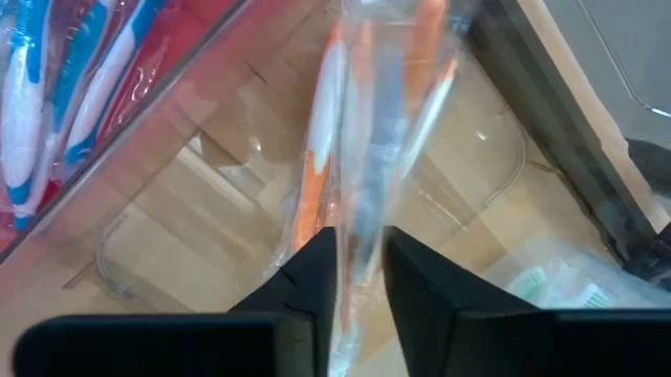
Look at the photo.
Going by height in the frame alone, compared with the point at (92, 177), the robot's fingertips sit lower.
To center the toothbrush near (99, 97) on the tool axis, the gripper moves 11.2 centimetres left and 4.0 centimetres up.
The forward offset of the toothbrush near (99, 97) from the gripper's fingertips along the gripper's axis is 5.4 centimetres.
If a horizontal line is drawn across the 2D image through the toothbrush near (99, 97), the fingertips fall below it.
